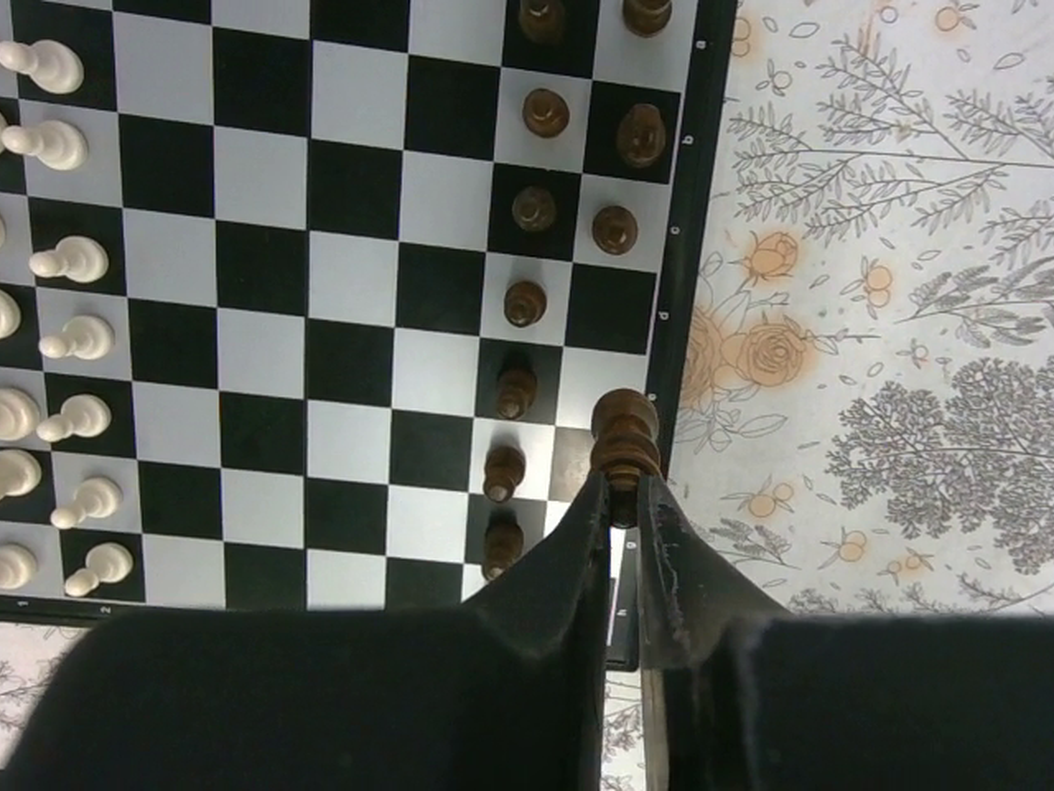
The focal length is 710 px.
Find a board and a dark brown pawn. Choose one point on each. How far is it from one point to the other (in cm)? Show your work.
Board: at (302, 177), depth ≈ 24.9 cm
Dark brown pawn: at (616, 226), depth ≈ 25.1 cm
Offset across the image ≈ 11.2 cm
Depth offset = 25.1 − 24.9 = 0.2 cm
Total distance = √(offset across the image² + depth offset²) = √(11.2² + 0.2²) = 11.2 cm
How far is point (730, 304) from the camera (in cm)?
28.5
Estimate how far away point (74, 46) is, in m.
0.234
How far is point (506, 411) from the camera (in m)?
0.259
